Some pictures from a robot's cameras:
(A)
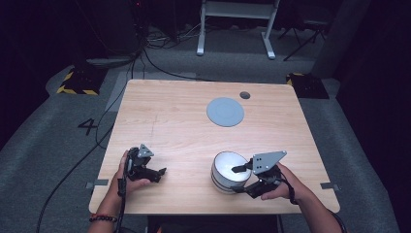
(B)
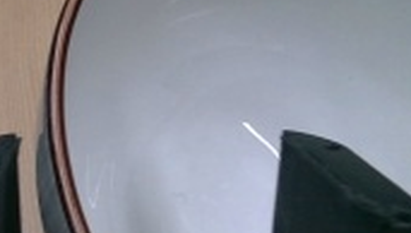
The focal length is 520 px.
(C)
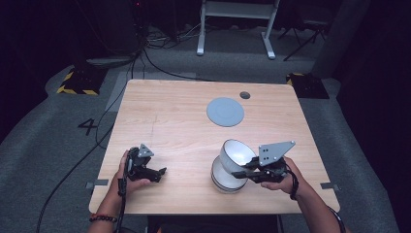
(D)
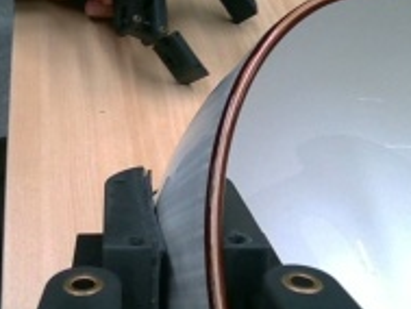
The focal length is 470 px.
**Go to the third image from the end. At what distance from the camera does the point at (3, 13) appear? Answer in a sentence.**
The depth is 27.4 centimetres.

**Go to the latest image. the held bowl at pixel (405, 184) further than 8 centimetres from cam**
yep

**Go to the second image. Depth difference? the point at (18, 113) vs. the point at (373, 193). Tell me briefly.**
15.5 centimetres more distance.

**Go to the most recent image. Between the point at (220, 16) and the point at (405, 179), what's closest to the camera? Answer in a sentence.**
The nearer one is the point at (405, 179).

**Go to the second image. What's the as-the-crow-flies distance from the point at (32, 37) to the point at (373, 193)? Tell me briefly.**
22.4 centimetres

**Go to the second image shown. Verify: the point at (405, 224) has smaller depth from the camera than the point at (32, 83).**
yep

